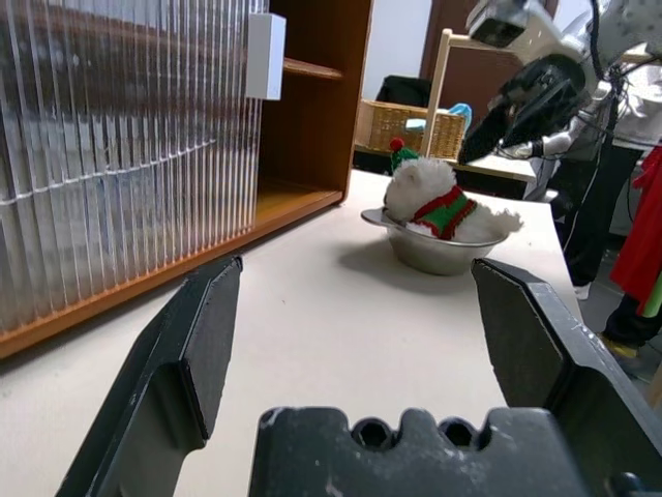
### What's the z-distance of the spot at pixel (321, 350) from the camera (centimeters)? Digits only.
26

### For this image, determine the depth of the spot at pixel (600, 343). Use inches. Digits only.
3

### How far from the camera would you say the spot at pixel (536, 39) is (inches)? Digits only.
15

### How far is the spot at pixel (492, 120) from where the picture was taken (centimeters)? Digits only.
40

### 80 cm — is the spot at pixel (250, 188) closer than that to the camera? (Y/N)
Y.

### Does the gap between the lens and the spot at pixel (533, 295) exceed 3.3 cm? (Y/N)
Y.

